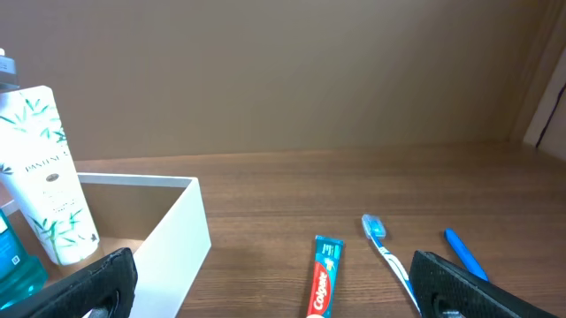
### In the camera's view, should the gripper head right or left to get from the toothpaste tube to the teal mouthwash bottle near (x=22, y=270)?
left

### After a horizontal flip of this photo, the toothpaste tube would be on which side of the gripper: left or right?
left

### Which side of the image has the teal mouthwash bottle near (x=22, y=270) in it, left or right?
left

